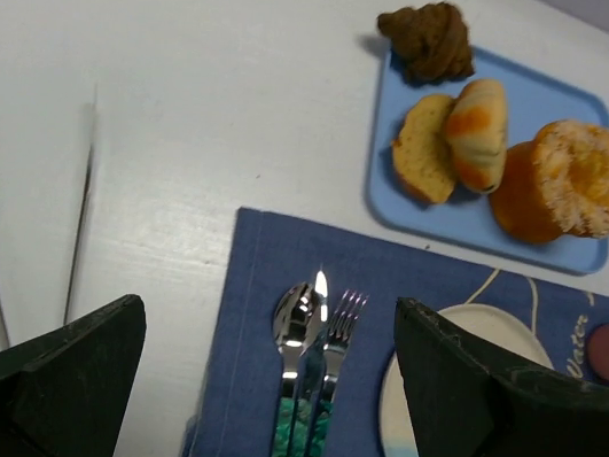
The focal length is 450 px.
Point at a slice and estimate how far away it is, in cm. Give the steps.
Position in the image: (423, 168)
Edges: (422, 99), (426, 201)
Apparent span = sqrt((426 - 422)^2 + (201 - 99)^2) = 102 px
Real span: about 10.2 cm
Distance from the camera = focal length * real span / apparent span = 450 * 10.2 / 102 = 45.0 cm
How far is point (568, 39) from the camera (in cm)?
55.0
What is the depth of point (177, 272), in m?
0.374
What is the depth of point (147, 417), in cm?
35.2
